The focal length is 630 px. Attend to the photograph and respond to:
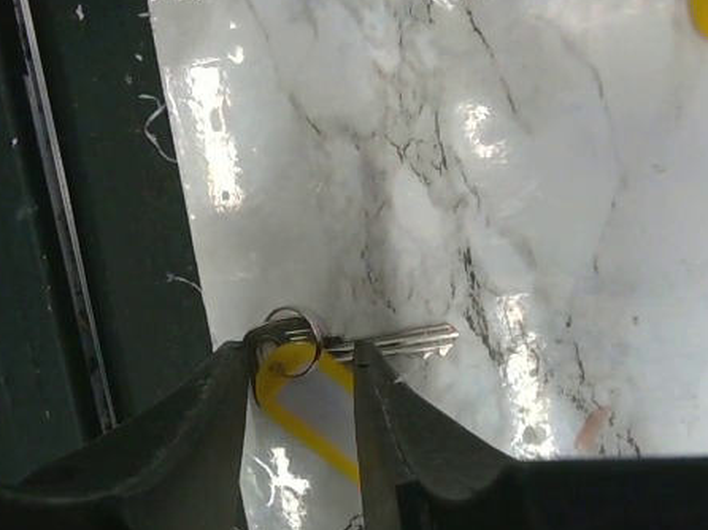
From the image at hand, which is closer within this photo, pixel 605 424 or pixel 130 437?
pixel 130 437

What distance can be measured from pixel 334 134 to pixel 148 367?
0.08m

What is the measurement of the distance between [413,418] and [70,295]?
0.11 m

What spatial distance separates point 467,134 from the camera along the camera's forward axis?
0.15 metres

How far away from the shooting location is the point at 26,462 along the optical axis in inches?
6.50

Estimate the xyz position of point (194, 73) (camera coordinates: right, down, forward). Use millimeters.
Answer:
(-39, -46, 150)

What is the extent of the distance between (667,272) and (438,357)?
2.28 inches

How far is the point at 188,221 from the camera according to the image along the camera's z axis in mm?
157

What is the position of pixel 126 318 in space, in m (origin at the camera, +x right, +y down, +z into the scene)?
(-0.060, 0.014, 0.161)

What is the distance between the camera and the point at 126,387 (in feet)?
0.54

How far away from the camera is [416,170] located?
151mm

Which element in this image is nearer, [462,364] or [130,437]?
[130,437]

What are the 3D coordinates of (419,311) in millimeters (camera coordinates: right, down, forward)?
(16, 12, 155)

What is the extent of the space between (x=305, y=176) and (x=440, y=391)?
0.06 metres

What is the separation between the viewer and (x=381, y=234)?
0.15 m

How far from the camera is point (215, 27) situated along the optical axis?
14.9 cm

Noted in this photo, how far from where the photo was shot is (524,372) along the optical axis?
0.16 metres

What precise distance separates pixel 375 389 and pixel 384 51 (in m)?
0.08

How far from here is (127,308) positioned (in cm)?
16.0

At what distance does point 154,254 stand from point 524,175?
94mm
